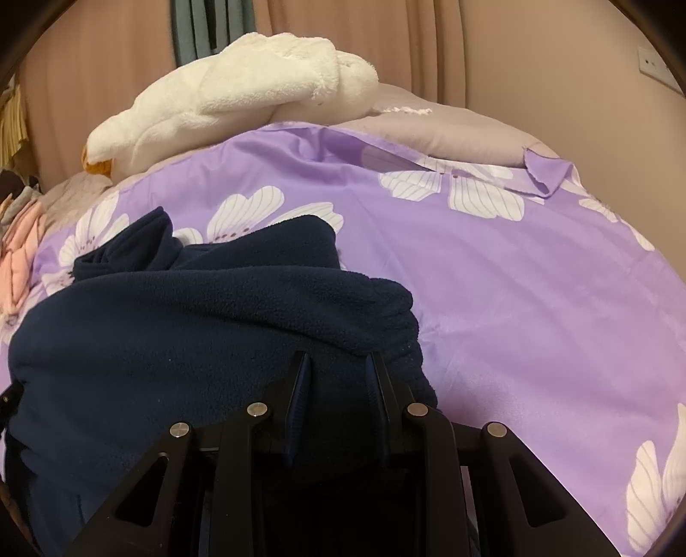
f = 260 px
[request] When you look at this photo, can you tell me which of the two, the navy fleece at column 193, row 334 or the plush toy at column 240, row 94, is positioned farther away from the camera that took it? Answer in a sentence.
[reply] Comparing the plush toy at column 240, row 94 and the navy fleece at column 193, row 334, the more distant object is the plush toy.
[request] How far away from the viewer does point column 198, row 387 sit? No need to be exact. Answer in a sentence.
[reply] In this image, the depth of point column 198, row 387 is roughly 11 cm.
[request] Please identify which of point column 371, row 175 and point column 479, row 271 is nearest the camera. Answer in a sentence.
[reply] Of point column 479, row 271 and point column 371, row 175, the one nearer the lens is point column 479, row 271.
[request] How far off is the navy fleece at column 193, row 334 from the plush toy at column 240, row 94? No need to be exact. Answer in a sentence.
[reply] The distance from the plush toy at column 240, row 94 to the navy fleece at column 193, row 334 is 34 cm.
